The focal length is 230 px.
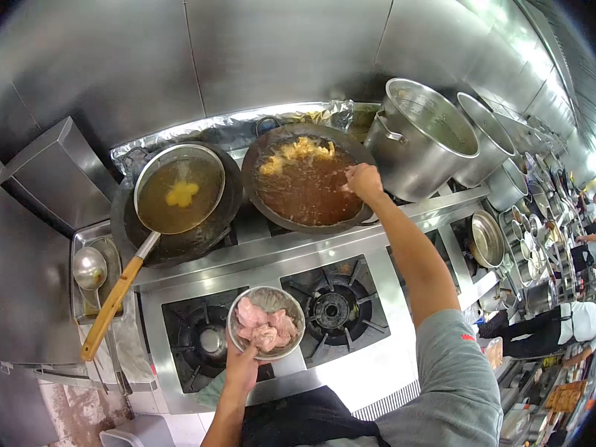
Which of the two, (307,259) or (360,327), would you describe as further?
(307,259)

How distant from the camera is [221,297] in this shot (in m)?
0.666

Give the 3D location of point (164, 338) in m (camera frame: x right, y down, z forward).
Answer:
(-0.426, 0.367, 0.575)

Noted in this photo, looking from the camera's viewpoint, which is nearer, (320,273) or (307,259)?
(320,273)

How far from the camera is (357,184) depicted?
0.527m

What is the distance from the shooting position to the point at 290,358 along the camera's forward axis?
60.2 centimetres

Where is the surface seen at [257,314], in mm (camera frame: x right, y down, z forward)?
(-88, 200, 474)

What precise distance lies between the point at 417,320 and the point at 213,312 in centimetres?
59.0

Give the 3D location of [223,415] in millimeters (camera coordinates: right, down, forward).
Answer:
(-134, 359, 300)

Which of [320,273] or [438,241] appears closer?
[320,273]

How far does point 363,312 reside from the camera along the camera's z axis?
2.295ft

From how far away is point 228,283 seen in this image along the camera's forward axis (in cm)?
72.9

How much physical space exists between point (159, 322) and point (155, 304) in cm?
6.3

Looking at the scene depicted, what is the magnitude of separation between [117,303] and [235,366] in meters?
0.294

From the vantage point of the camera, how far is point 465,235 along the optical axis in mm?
866

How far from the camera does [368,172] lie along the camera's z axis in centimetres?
53.2

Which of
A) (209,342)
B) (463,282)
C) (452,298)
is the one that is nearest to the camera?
(452,298)

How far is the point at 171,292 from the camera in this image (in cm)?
63.3

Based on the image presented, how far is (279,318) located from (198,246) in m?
0.268

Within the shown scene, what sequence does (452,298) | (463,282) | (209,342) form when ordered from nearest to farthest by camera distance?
(452,298)
(209,342)
(463,282)

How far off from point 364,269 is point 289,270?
273mm

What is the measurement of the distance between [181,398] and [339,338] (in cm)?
55.7

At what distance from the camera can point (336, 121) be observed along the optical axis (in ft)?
2.651
